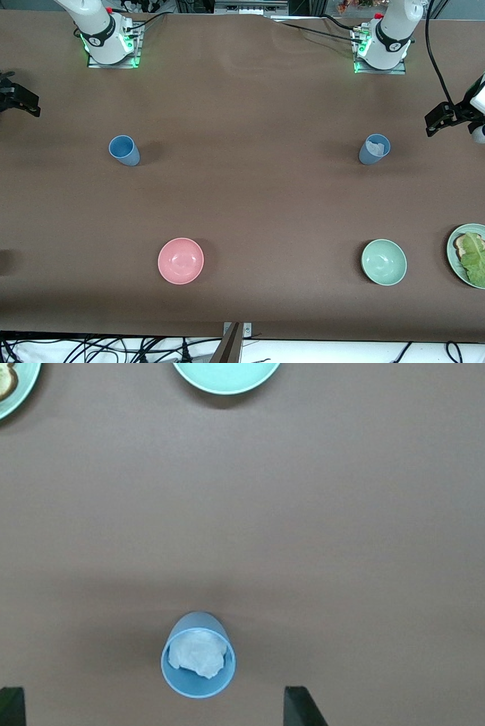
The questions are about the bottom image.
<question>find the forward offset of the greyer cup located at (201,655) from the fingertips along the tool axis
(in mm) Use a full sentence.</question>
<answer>The along-axis distance from the fingertips to the greyer cup located at (201,655) works out to 340 millimeters.</answer>
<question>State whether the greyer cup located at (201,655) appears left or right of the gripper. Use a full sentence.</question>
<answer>Aligning the TCP with the greyer cup located at (201,655) requires a shift to the right.</answer>
